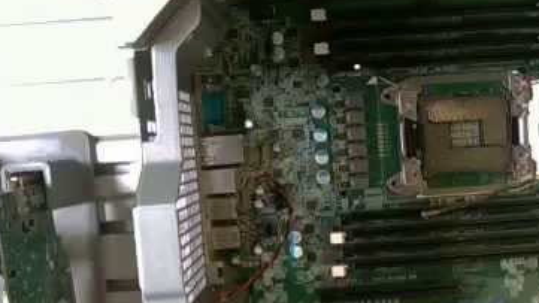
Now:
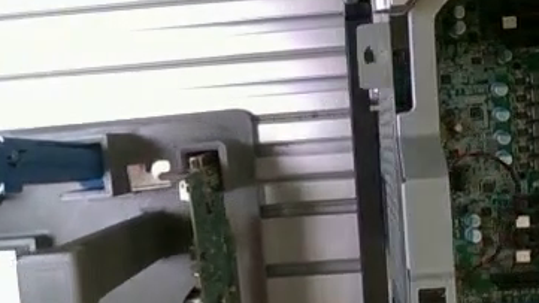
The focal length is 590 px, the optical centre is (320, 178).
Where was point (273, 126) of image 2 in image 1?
[114, 146]
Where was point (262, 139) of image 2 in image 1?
[101, 159]
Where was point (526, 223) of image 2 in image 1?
[340, 239]
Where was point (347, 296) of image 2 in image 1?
out of view
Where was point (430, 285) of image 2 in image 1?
out of view
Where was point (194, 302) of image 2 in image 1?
out of view
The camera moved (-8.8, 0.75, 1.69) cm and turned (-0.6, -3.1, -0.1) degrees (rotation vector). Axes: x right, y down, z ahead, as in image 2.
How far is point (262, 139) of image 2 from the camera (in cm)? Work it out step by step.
Same point in image 1: (101, 159)
Lens distortion: small
Without the rotation = (101, 159) rotated by (0.6, 3.1, 0.1) degrees = (137, 153)
Disparity in x = 137 - 262 = -125 px
Pixels from centre = 137 - 320 = -183 px
Depth = (focal length · move right - pixels from centre · move ahead) / disparity = (590 · (-8.8) - (-183) · 1.69) / (-125) = (-5192 - (-309.27)) / (-125) = -4882.73 / (-125) = 39.1 cm
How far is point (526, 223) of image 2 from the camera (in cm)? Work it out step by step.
Same point in image 1: (340, 239)
Lens distortion: small
Without the rotation = (340, 239) rotated by (0.6, 3.1, 0.1) degrees = (372, 233)
Disparity in x = 372 - 526 = -154 px
Pixels from centre = 372 - 320 = 52 px
Depth = (focal length · move right - pixels from centre · move ahead) / disparity = (590 · (-8.8) - 52 · 1.69) / (-154) = (-5192 - 87.88) / (-154) = -5279.88 / (-154) = 34.3 cm
